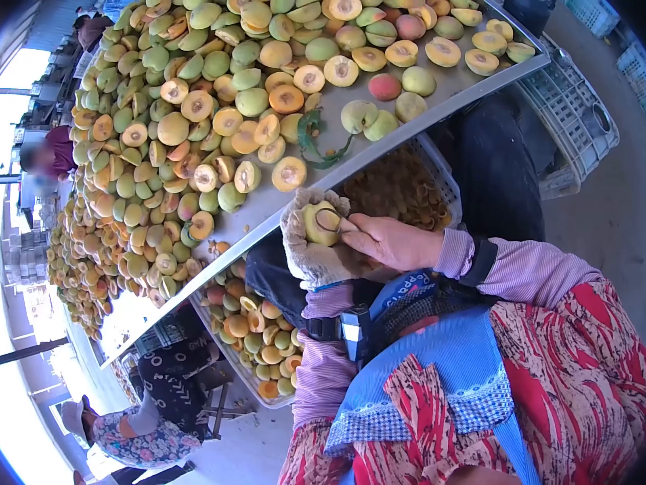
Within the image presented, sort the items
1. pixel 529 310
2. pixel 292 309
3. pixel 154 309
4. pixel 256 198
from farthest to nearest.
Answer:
1. pixel 154 309
2. pixel 256 198
3. pixel 292 309
4. pixel 529 310

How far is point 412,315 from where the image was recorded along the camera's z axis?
326 millimetres

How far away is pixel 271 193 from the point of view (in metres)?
0.456

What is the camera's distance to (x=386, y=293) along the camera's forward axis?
0.378m

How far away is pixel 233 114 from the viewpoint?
41.0 cm

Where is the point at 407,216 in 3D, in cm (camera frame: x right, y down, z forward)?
(21.7, -6.6, 61.0)

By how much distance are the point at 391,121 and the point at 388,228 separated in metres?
0.189

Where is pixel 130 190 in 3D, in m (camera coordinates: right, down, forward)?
(-0.453, -0.126, 0.445)

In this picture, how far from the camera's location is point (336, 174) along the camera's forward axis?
35.2 cm

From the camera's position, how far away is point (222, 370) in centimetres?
105.1

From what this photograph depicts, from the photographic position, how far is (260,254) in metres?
0.422

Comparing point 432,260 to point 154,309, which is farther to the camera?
point 154,309

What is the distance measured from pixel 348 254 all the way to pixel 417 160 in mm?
418

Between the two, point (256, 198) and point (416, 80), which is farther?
point (256, 198)

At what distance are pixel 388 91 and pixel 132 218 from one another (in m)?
0.622

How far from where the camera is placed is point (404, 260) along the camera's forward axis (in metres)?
0.266

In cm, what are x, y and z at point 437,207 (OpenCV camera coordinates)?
(29.9, -9.4, 59.6)

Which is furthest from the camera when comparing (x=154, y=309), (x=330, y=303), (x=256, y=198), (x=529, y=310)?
(x=154, y=309)

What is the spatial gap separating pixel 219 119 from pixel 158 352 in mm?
820

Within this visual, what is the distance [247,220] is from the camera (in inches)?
18.50

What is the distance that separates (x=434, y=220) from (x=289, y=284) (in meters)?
0.426

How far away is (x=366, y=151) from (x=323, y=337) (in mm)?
260
